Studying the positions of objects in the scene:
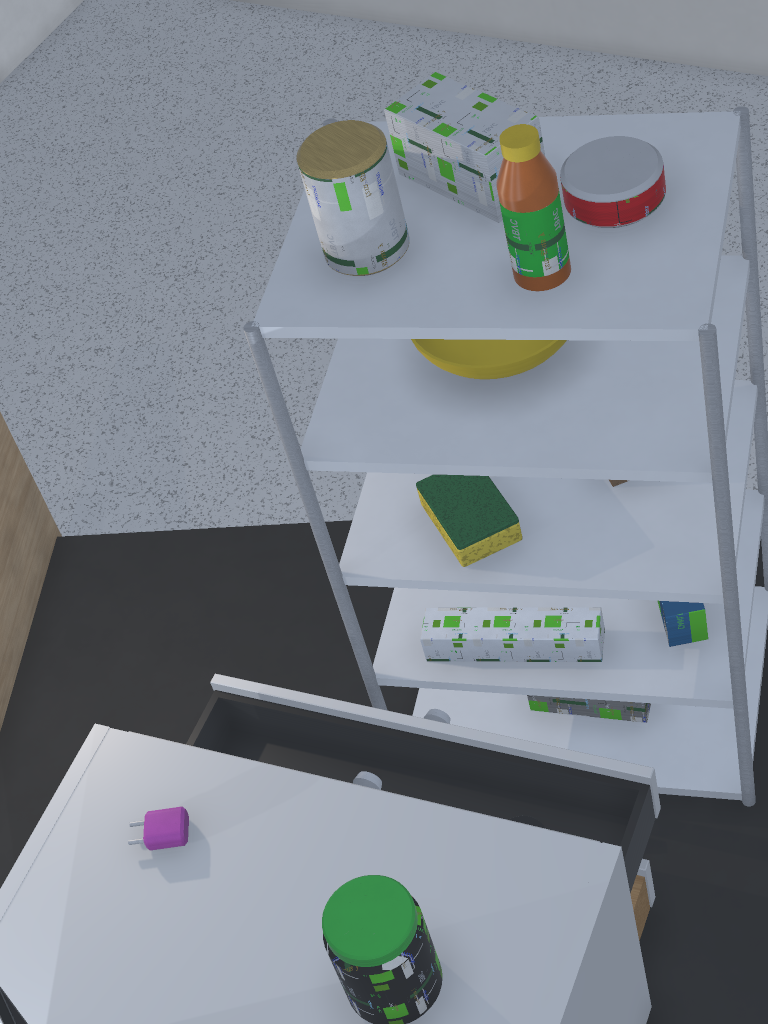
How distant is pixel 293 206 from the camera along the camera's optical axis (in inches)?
161.72

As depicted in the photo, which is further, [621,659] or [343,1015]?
[621,659]

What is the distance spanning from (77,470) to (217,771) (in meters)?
2.082

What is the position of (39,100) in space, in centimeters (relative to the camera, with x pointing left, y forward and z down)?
(88.3, 461.8, -105.5)

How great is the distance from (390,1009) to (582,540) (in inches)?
19.31

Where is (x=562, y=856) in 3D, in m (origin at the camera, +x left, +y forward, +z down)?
(-0.151, 1.526, 0.292)

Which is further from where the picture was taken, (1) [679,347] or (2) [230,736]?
(2) [230,736]

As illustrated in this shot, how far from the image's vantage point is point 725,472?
1.491 m

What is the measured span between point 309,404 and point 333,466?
2062mm

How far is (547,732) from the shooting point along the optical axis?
1953mm

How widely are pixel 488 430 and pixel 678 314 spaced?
0.245m

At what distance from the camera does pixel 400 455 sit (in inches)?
62.48

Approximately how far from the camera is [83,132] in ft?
14.696

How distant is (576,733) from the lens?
194.4 centimetres

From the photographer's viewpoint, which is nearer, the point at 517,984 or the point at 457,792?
the point at 517,984

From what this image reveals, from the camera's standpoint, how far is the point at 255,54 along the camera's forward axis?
14.969 ft

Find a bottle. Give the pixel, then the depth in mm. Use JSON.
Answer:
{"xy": [531, 211], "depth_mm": 1390}

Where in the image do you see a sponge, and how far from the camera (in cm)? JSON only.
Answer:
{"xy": [469, 515], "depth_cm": 170.1}

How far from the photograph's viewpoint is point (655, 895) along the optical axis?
1810 mm
